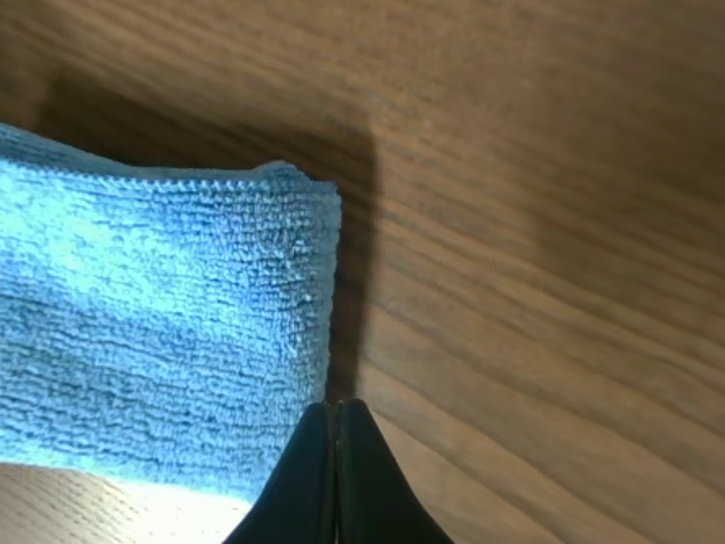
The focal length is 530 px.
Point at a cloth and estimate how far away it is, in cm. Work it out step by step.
Position in the image: (102, 345)
Edges: (74, 468), (121, 165)
Apparent size = sqrt((121 - 74)^2 + (468 - 165)^2) = 307 px
Actual size: about 9.1 cm
Depth = focal length * actual size / apparent size = 530 * 9.1 / 307 = 15.7 cm
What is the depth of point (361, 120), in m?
0.17
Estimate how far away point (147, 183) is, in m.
0.14
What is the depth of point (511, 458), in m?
0.17
